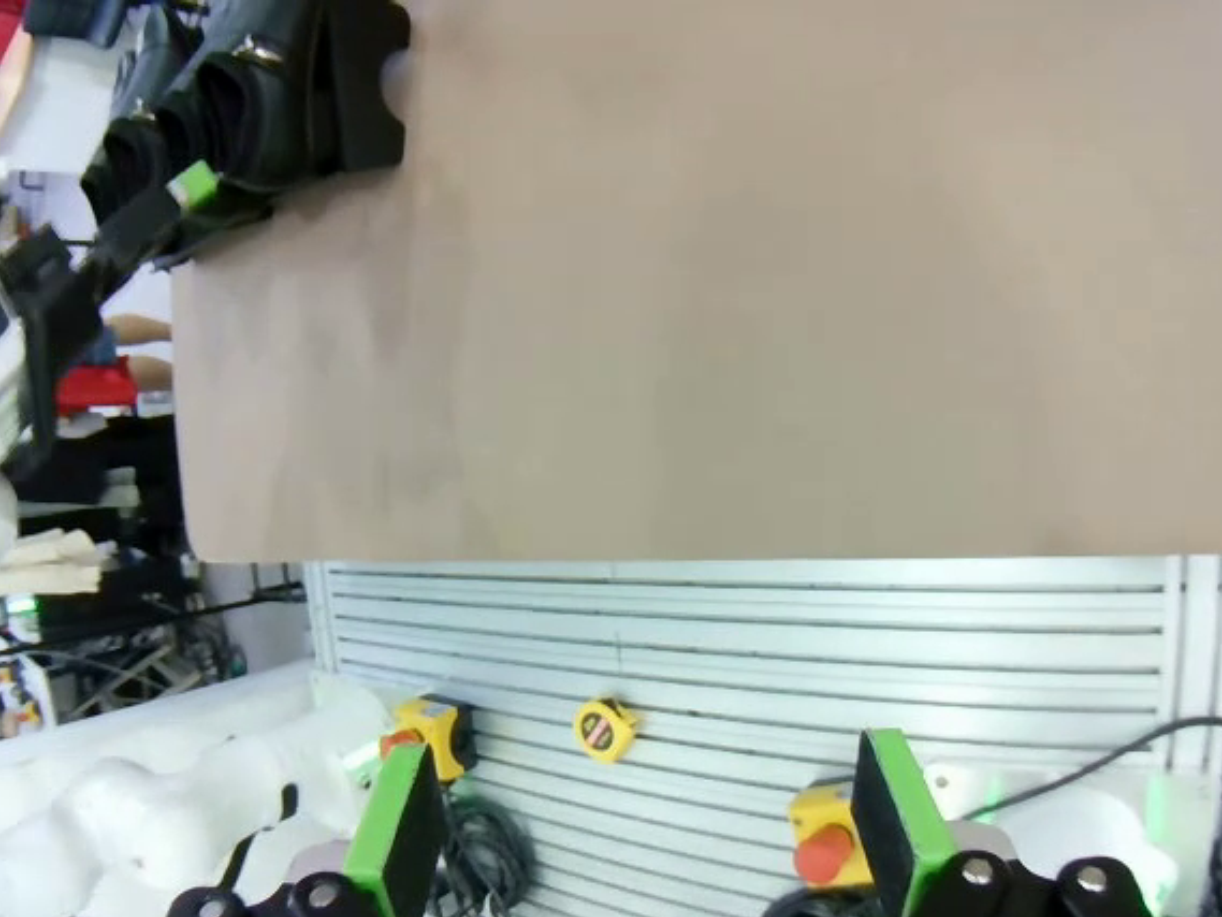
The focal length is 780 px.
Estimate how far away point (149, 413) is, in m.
1.70
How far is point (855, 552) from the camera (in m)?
0.45
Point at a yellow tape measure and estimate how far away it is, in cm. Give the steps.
Location: (604, 724)
Endpoints: (582, 706), (626, 750)
Size in the image = sqrt((626 - 582)^2 + (750 - 706)^2) = 62 px
Actual size ≈ 6.1 cm
Distance = focal length * actual size / size in the image = 780 * 6.1 / 62 = 76.7 cm
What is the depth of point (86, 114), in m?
2.34
